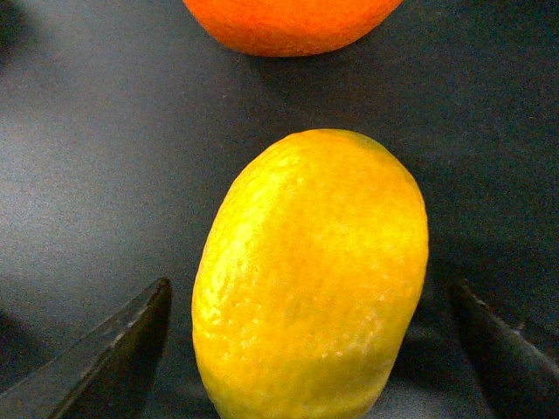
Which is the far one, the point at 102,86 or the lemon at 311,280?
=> point at 102,86
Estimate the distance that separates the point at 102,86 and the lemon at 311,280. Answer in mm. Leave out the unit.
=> 127
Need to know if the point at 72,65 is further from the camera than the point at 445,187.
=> yes
